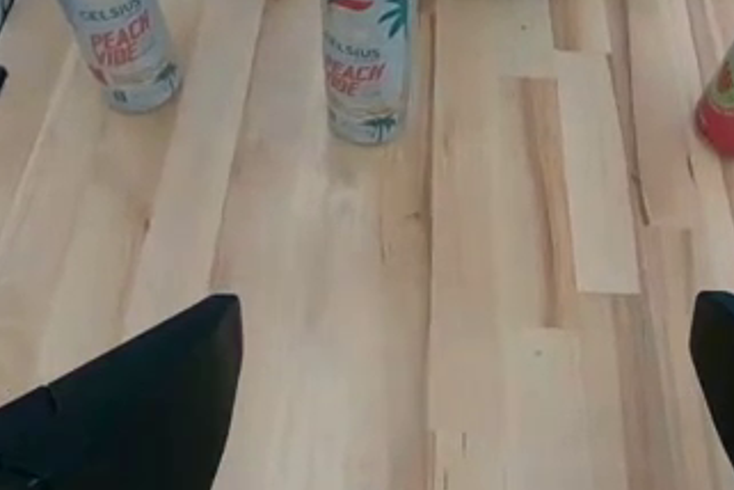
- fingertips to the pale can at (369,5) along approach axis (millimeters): 329
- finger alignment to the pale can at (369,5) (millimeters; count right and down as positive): [-32, -8]
